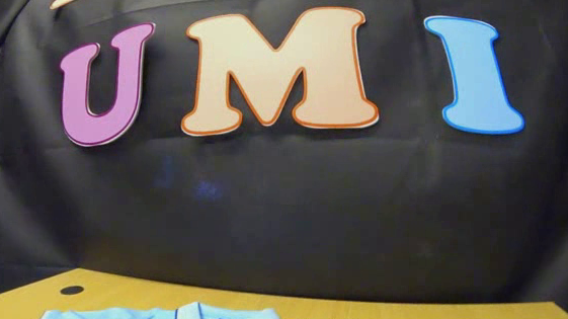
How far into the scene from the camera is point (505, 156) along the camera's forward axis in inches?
20.16

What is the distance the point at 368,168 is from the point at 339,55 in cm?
25.2

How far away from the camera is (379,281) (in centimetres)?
54.0

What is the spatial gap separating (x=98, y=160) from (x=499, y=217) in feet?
2.72

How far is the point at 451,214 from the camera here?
0.52m

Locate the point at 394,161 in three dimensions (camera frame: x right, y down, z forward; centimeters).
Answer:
(19.3, -0.3, 55.0)

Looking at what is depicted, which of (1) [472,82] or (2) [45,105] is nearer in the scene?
(1) [472,82]

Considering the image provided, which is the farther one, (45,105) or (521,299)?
(45,105)

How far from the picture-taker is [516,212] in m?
0.50

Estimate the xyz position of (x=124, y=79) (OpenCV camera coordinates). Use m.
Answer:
(-0.334, -0.215, 0.622)

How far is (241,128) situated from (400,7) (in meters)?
0.44

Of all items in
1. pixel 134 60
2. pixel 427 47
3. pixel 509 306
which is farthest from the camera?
pixel 134 60

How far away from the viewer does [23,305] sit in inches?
16.16

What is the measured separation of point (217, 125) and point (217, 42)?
0.20m

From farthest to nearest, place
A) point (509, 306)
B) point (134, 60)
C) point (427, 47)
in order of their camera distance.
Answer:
point (134, 60) > point (427, 47) > point (509, 306)

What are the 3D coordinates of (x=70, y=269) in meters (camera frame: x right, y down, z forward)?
(-0.554, 0.283, 0.654)

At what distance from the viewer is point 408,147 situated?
0.55 m

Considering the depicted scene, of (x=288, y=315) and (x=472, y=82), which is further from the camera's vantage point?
(x=472, y=82)

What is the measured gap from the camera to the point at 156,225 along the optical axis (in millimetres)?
619

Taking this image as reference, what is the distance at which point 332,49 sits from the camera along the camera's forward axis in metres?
0.59

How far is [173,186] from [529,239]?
72.1 cm

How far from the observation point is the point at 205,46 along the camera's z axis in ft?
2.04

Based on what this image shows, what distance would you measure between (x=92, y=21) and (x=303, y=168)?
0.69 metres
